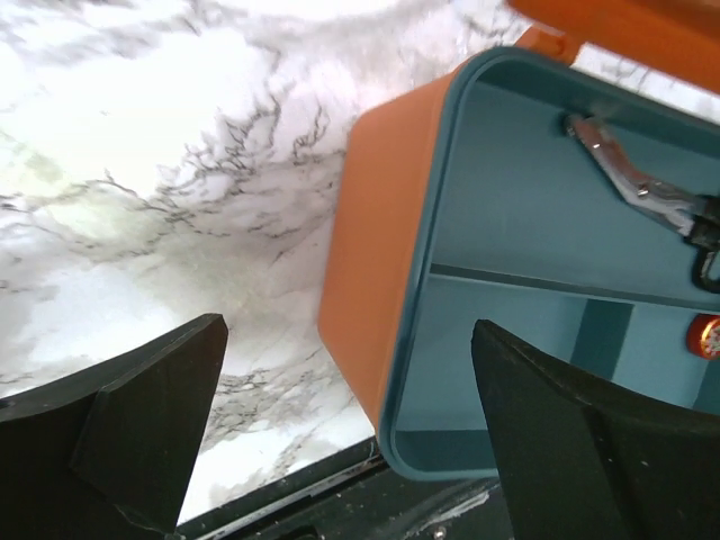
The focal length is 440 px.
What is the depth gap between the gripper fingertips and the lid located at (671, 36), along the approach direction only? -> 2.2 in
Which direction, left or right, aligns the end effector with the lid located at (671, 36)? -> right
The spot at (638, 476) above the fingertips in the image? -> no
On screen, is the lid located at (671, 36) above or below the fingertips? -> above
